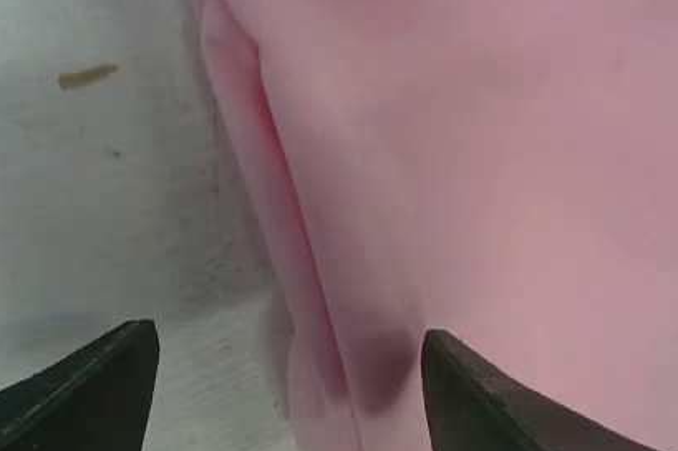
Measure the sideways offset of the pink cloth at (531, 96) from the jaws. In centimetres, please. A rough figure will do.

right by 6

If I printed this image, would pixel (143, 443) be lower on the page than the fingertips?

yes

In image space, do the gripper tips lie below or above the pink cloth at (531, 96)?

below

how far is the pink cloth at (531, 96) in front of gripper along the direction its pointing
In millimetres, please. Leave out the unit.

53

